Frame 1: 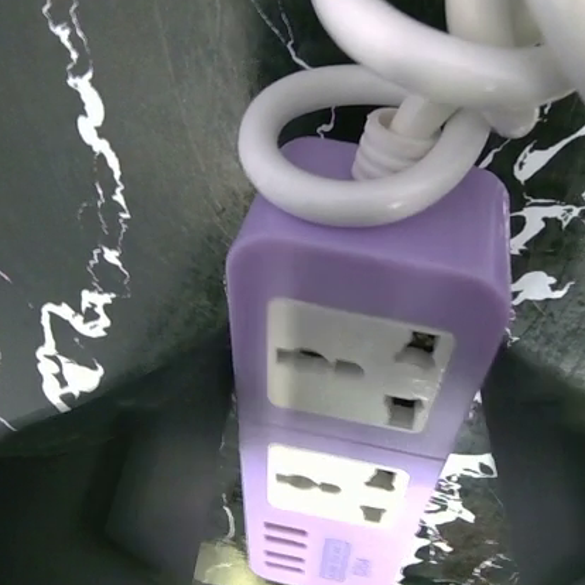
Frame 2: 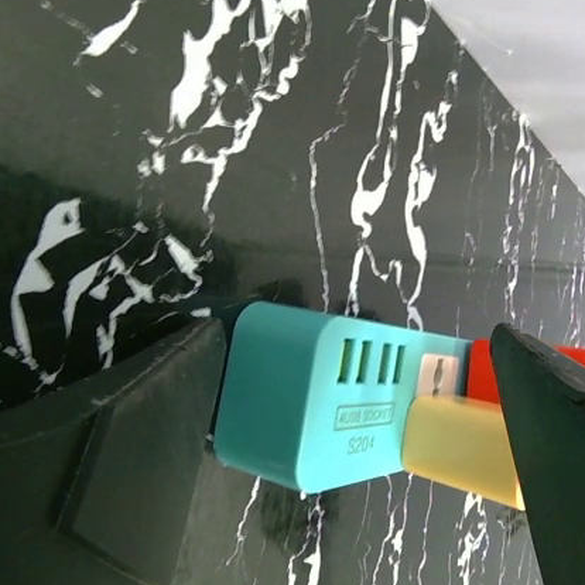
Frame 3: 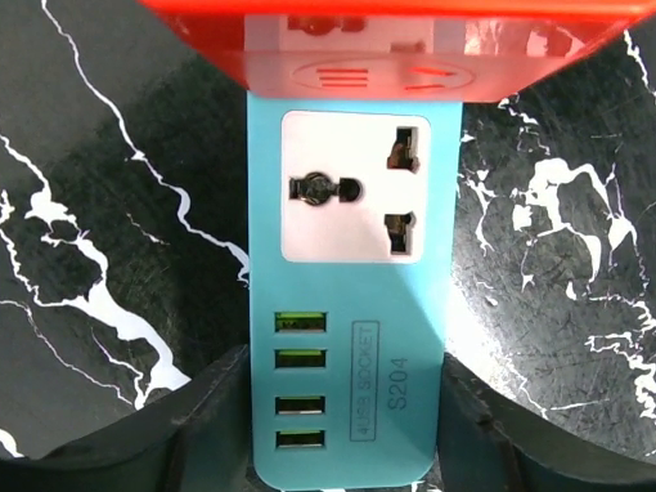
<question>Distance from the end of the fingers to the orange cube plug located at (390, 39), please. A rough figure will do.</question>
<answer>4 in</answer>
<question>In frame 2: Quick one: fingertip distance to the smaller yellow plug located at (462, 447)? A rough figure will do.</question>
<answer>2 in</answer>
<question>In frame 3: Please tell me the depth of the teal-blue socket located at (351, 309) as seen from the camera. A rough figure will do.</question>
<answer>5 in</answer>
